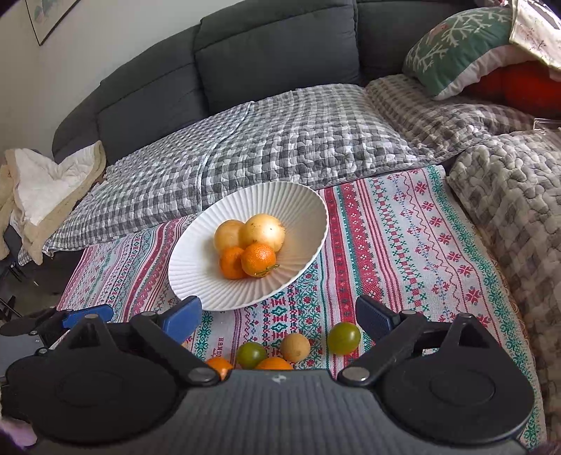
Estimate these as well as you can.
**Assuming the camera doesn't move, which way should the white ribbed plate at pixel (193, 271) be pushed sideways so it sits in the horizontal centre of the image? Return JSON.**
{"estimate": "right"}

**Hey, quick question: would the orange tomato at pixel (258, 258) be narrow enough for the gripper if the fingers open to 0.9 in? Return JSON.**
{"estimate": false}

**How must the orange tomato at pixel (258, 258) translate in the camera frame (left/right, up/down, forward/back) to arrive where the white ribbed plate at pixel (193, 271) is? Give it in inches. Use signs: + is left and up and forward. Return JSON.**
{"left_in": 3.5, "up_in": -0.8, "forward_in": 2.1}

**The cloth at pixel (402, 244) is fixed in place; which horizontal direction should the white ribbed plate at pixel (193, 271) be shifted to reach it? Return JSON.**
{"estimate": "right"}

